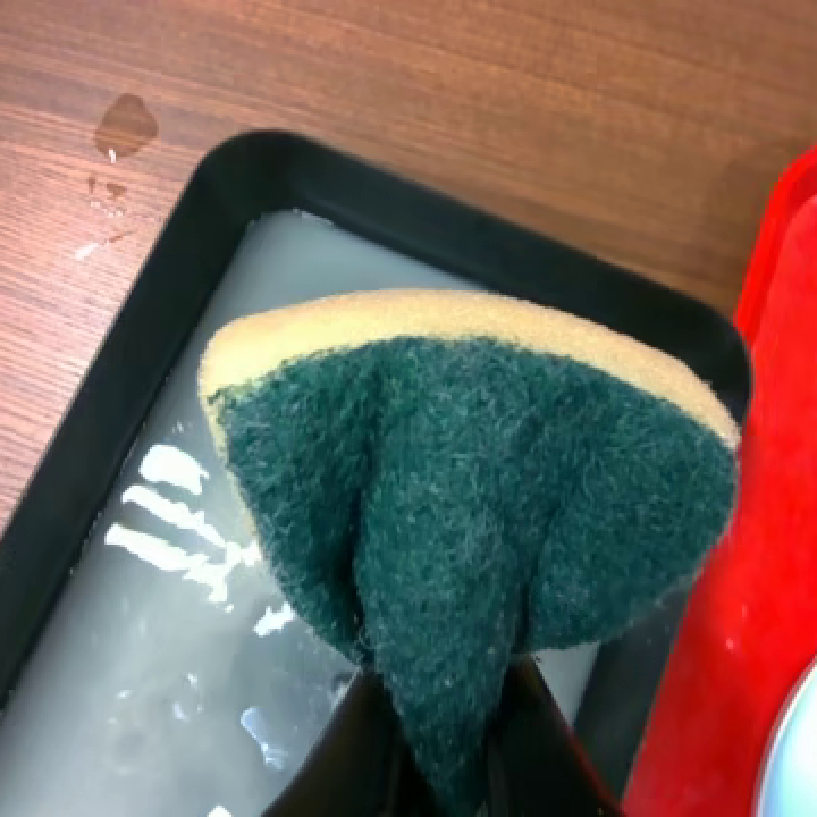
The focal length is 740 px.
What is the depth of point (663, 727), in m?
0.24
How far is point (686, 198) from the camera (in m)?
0.29
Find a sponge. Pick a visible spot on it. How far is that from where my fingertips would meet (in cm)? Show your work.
Where the fingertips would meet: at (444, 670), depth: about 9.5 cm
Sponge: at (479, 452), depth: about 6.8 cm
Forward = object depth - fingertip depth = 6.8 - 9.5 = -2.7 cm
Right of the fingertips: about 0.4 cm
Down from the fingertips: about -3.0 cm
Straight-line distance = sqrt(forward^2 + right^2 + down^2) = sqrt((-2.7)^2 + 0.4^2 + (-3.0)^2) = 4.1 cm
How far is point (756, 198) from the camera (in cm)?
29.0
